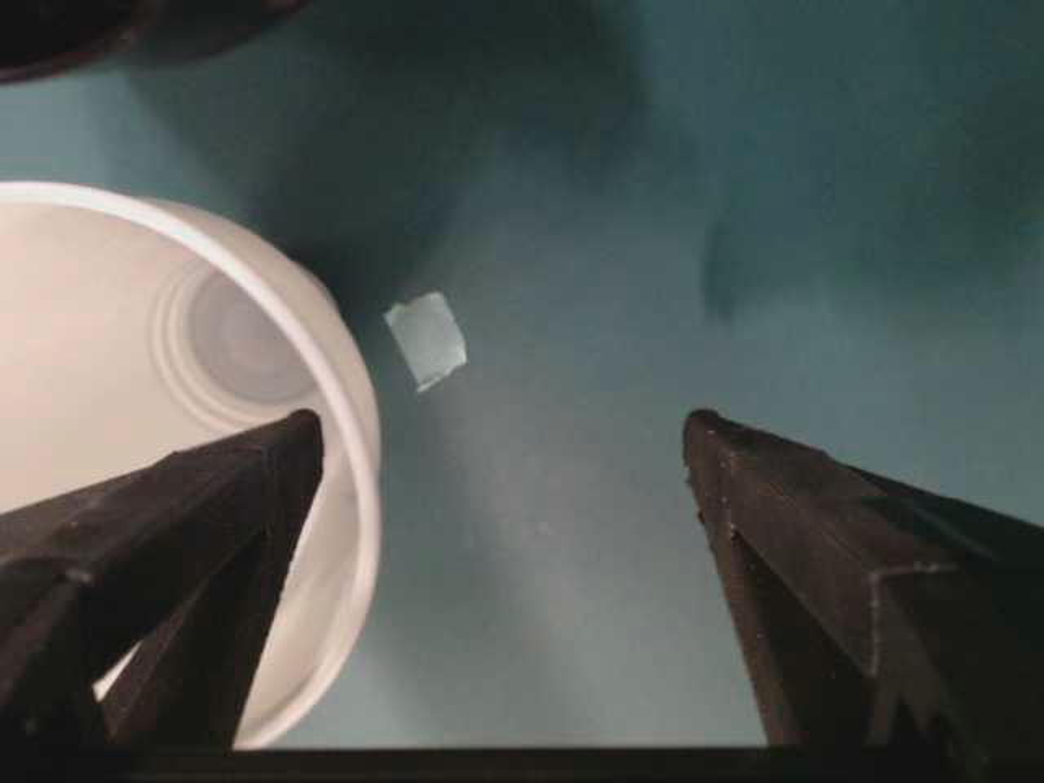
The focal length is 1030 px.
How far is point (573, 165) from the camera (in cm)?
17.9
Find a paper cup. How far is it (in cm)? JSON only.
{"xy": [98, 424], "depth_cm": 17.7}
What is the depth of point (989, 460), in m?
0.190
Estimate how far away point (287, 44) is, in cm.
17.6
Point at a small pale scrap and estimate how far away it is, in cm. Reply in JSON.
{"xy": [426, 341], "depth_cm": 19.2}
